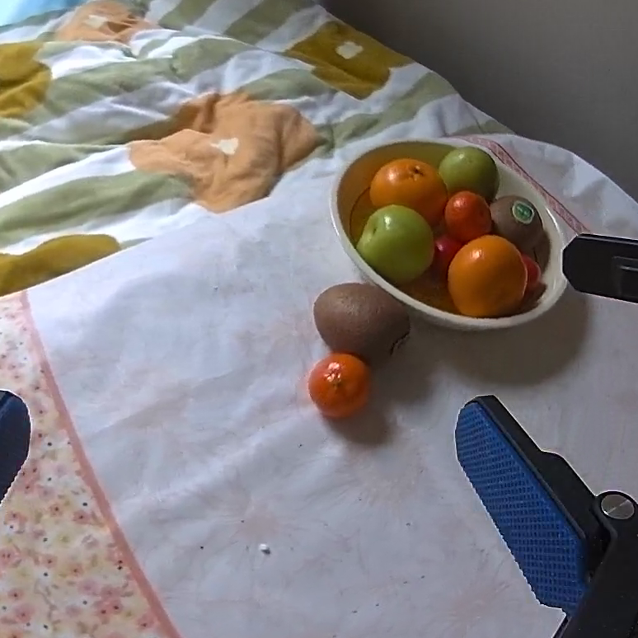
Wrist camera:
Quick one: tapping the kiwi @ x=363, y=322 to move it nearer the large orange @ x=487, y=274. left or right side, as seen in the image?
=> left
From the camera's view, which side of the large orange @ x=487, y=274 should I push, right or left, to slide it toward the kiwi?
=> right
